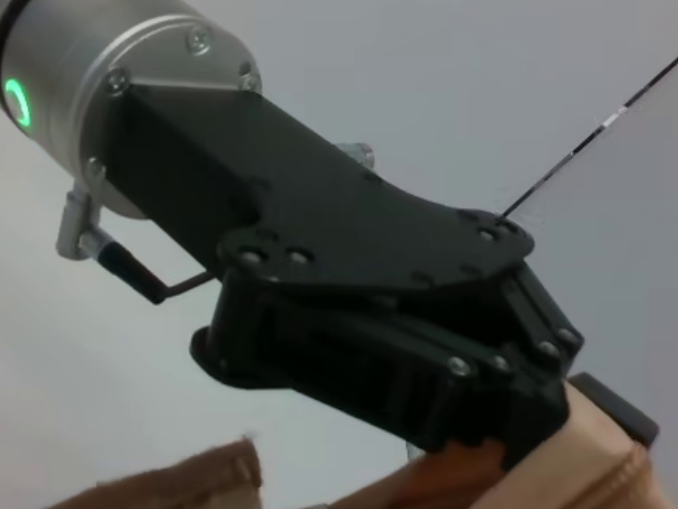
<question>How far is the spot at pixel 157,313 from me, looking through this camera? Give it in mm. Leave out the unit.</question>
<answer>618</answer>
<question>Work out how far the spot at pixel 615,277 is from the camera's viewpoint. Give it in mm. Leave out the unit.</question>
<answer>656</answer>
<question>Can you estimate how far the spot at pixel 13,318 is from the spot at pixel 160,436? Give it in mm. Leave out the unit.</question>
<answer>105</answer>
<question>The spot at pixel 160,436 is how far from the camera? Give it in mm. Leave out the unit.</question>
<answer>540</answer>
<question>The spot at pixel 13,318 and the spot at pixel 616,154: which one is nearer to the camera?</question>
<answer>spot at pixel 13,318</answer>
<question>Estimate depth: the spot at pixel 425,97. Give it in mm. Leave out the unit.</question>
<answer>741</answer>
